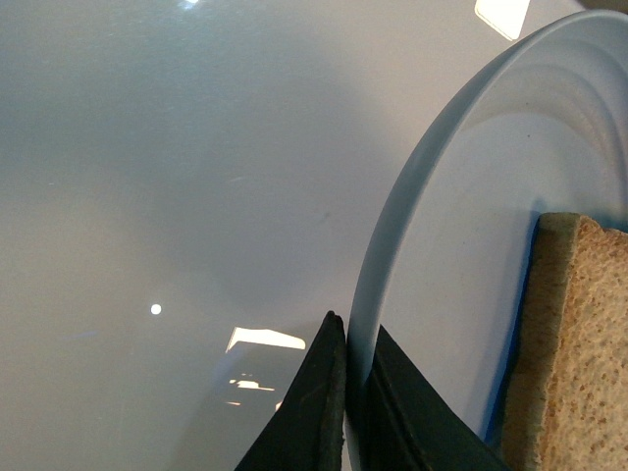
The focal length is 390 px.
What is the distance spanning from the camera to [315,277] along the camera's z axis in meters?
0.323

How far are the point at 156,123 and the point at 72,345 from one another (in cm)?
15.9

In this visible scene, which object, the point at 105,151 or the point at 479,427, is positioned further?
the point at 105,151

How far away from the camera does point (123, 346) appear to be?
26.5cm

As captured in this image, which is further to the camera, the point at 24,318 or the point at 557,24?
the point at 24,318

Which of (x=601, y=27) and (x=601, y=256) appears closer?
(x=601, y=27)

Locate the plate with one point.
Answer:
[461,246]

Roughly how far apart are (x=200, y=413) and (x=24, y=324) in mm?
130

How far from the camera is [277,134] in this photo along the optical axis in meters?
0.312

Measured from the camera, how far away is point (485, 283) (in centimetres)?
13.6

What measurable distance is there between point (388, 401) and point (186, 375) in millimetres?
246

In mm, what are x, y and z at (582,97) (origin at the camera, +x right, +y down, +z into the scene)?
(103, -55, 148)

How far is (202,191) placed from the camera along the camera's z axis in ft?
0.937

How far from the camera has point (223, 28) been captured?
295 millimetres

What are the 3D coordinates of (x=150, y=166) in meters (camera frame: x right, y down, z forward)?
(-0.113, -0.052, 0.270)

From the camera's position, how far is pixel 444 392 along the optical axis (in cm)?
12.9

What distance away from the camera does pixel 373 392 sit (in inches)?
2.99

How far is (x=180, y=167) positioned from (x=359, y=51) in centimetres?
19.1
